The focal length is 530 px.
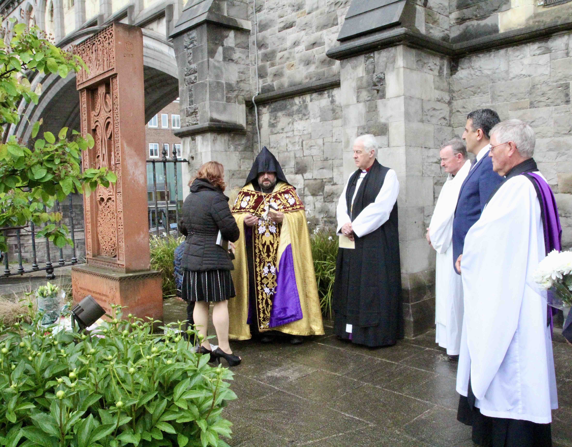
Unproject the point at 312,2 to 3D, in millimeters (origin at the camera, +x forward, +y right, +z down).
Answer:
(7703, 390, -3224)

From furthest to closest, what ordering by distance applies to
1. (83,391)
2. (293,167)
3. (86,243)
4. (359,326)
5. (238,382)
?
1. (293,167)
2. (86,243)
3. (359,326)
4. (238,382)
5. (83,391)

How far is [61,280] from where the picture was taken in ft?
24.9

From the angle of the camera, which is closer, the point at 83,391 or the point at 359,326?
the point at 83,391

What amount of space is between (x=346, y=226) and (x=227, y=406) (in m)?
2.10

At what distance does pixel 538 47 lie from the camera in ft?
17.4

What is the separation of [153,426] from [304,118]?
20.9 ft

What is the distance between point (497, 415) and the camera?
9.20 feet

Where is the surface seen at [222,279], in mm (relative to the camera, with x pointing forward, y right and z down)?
(4543, -545, 480)

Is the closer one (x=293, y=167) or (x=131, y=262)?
(x=131, y=262)

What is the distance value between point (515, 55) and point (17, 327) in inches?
204

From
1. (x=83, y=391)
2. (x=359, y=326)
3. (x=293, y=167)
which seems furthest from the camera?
(x=293, y=167)

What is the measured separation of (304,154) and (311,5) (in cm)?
217

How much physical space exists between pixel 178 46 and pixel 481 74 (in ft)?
16.2

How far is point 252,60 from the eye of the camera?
8.50 metres

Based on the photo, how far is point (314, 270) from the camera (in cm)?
552

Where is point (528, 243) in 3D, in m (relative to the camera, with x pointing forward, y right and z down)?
(2.79, 1.28, 0.11)

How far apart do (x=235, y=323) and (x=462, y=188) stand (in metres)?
2.53

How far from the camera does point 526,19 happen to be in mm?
5422

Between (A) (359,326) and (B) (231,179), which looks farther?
(B) (231,179)

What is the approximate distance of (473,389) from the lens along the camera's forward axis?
2863mm

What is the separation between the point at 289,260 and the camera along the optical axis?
17.0 feet

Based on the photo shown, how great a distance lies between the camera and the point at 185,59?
8.41 metres
